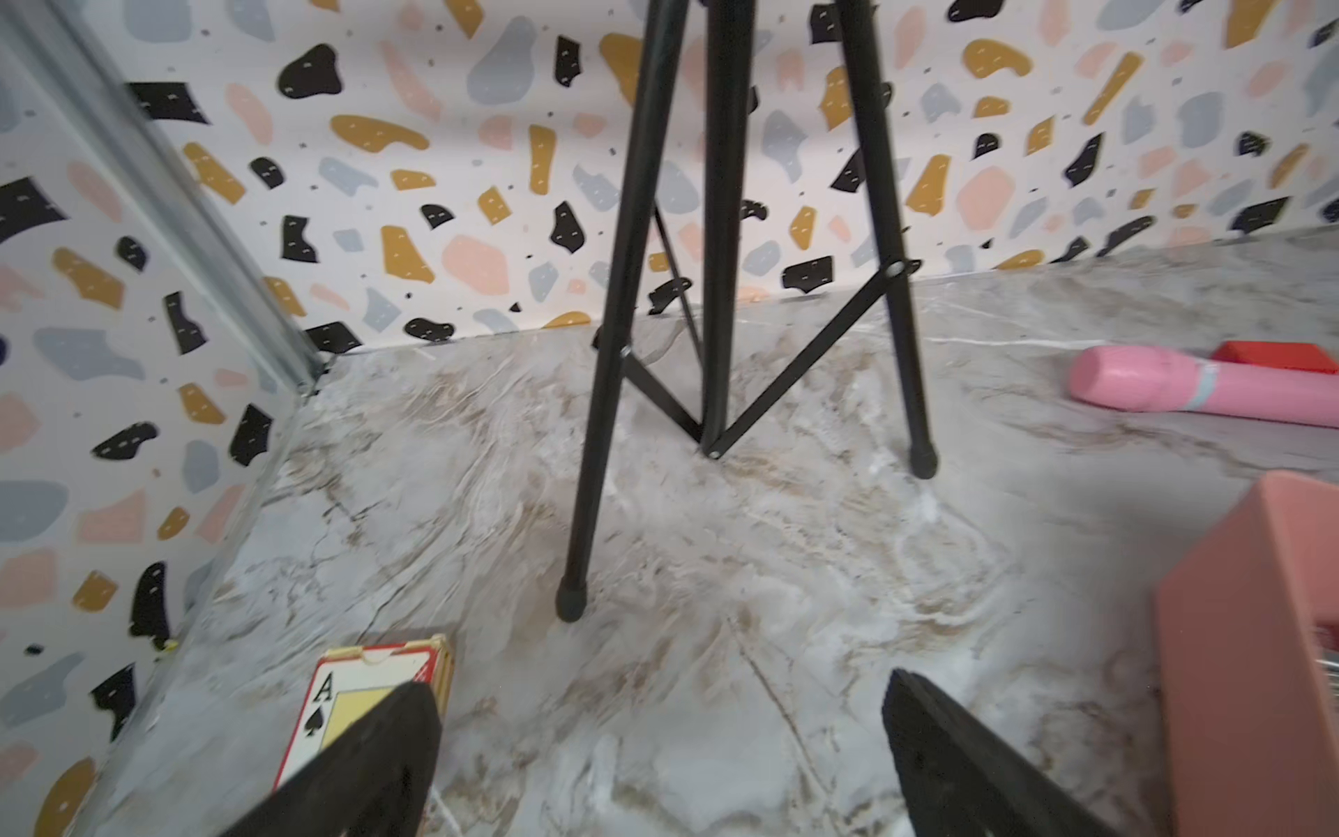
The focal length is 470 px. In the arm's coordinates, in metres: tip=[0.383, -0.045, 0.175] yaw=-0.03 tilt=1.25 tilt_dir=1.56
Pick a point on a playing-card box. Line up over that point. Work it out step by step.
Playing-card box: at (369, 688)
Going straight down, the gripper lands at: (685, 822)
Error right in the image: about -0.155 m
Error up in the image: about 0.048 m
Image right, in the arm's axes = (cos(yaw), sin(yaw)) = (cos(-0.03), sin(-0.03)) = (1.000, -0.030)
Image up, in the arm's axes = (-sin(yaw), cos(yaw)) = (0.030, 1.000)
Move = error right * image right + error up * image up = -0.155 * (1.000, -0.030) + 0.048 * (0.030, 1.000) = (-0.154, 0.053) m
Goal = tip + move = (0.383, -0.045) + (-0.154, 0.053) = (0.229, 0.008) m
Distance to move = sqrt((-0.154)^2 + 0.053^2) = 0.163 m
Already lined up (within 0.02 m)? 0.163 >= 0.02, so no
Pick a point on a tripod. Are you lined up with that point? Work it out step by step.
Tripod: at (716, 289)
Going straight down, the gripper lands at: (685, 822)
Error right in the image: about 0.026 m
Error up in the image: about 0.179 m
Image right, in the arm's axes = (cos(yaw), sin(yaw)) = (cos(-0.03), sin(-0.03)) = (1.000, -0.030)
Image up, in the arm's axes = (-sin(yaw), cos(yaw)) = (0.030, 1.000)
Move = error right * image right + error up * image up = 0.026 * (1.000, -0.030) + 0.179 * (0.030, 1.000) = (0.031, 0.178) m
Goal = tip + move = (0.383, -0.045) + (0.031, 0.178) = (0.414, 0.133) m
Distance to move = sqrt(0.031^2 + 0.178^2) = 0.181 m
Lined up (within 0.02 m)? 0.181 >= 0.02, so no
